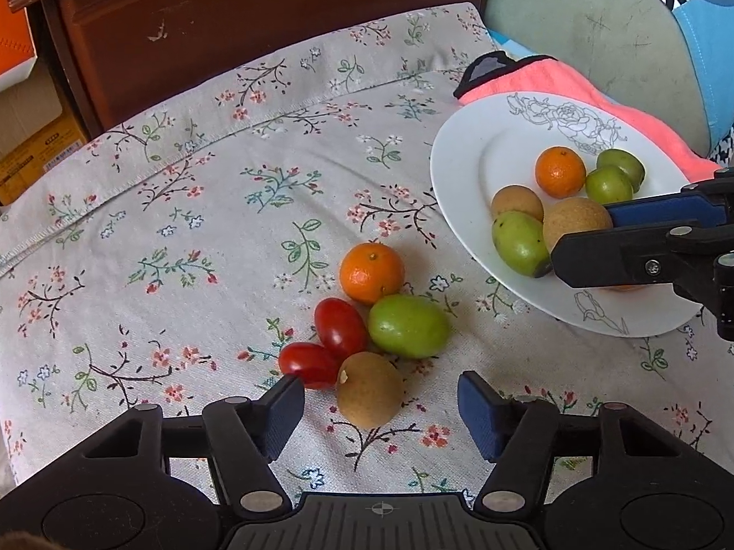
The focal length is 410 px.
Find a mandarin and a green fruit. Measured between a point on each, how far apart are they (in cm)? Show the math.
Mandarin: at (371, 273), depth ≈ 18.6 cm
Green fruit: at (409, 327), depth ≈ 17.2 cm
Gap in the image plane ≈ 2.8 cm
Depth gap = 18.6 − 17.2 = 1.4 cm
Straight-line distance = √(gap in the image plane² + depth gap²) = √(2.8² + 1.4²) = 3.1 cm
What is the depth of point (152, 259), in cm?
21.0
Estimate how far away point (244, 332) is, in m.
0.19
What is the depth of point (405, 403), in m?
0.17
